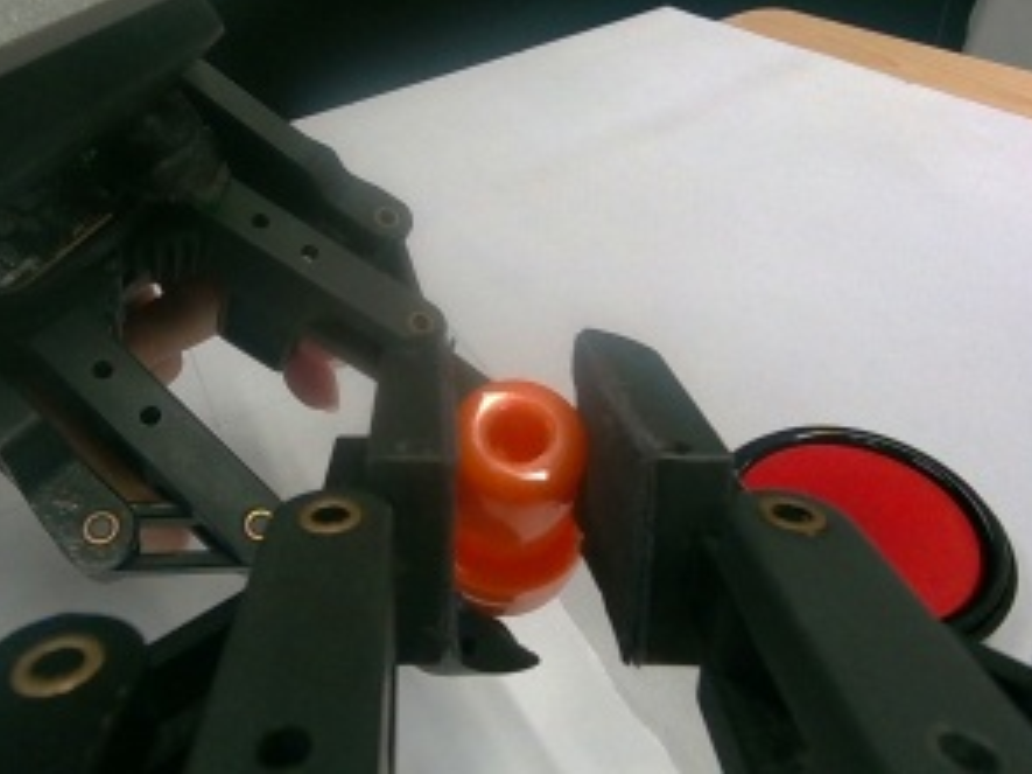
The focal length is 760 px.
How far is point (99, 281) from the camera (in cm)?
12.0
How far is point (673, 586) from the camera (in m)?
0.076
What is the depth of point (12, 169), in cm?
9.6
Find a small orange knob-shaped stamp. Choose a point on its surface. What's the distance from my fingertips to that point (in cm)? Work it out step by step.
Where the fingertips would meet: at (506, 397), depth ≈ 11.2 cm
Small orange knob-shaped stamp: at (522, 439), depth ≈ 9.4 cm
Ahead = object depth − fingertip depth = 9.4 − 11.2 = -1.8 cm
Right of the fingertips ≈ 0.1 cm
Down from the fingertips ≈ 0.4 cm
Distance = √(ahead² + right² + down²) = √((-1.8)² + 0.1² + 0.4²) = 1.8 cm
